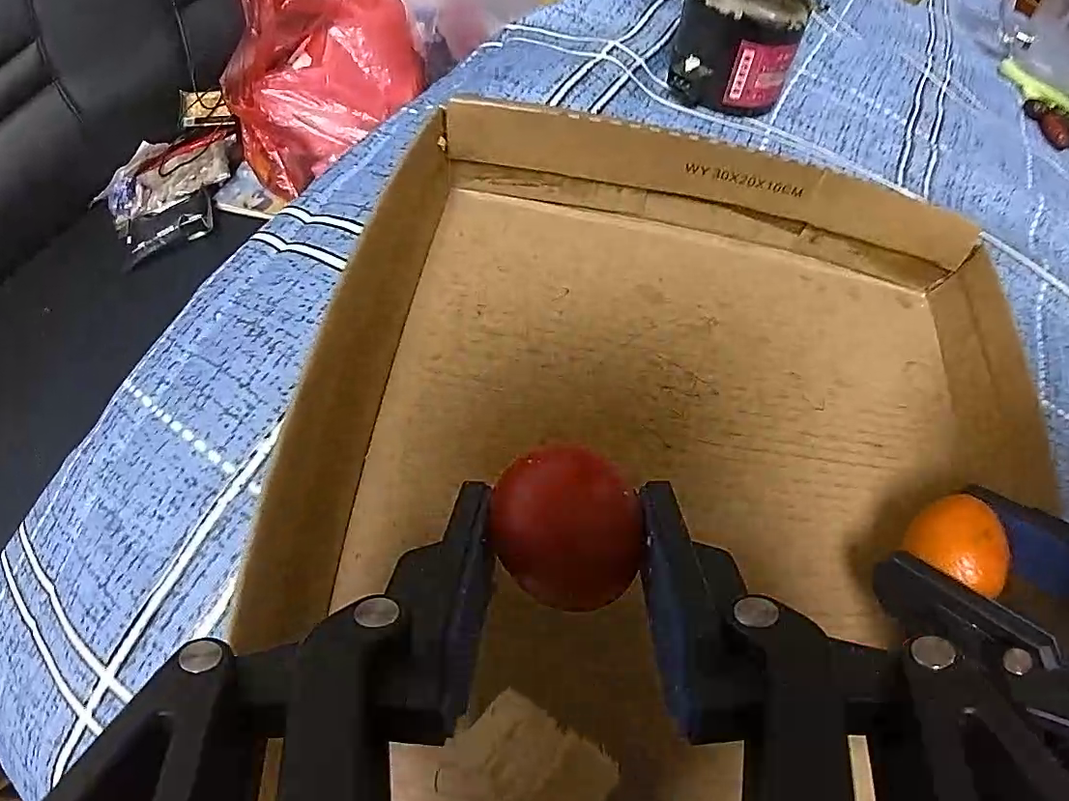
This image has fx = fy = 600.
The red fruit has a width of 29 mm.
Of the red fruit and the box, the one sitting further away is the box.
